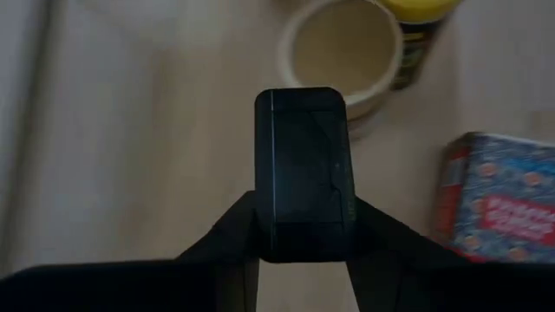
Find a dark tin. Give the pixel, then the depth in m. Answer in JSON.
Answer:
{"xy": [303, 165], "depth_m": 0.088}

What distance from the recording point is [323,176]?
0.087 meters

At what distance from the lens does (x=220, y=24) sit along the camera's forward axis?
286mm

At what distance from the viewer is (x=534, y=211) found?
0.517 ft

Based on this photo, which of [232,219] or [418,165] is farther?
[418,165]

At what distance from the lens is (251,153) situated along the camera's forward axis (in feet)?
0.846

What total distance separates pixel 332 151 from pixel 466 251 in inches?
5.16

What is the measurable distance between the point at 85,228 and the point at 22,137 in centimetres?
15.4

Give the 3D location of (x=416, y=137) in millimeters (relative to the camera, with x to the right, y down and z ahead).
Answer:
(109, -17, 223)

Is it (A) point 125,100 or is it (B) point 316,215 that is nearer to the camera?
(B) point 316,215

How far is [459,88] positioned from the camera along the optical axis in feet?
0.718

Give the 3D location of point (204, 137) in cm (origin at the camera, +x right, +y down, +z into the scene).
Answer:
(-7.3, -2.1, 27.3)

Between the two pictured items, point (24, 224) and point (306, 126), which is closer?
point (306, 126)

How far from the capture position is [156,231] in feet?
0.895

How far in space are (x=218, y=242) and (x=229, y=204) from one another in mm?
193

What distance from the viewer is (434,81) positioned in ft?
0.736

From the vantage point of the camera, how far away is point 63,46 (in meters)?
0.342

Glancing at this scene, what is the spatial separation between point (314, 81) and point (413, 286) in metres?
0.103
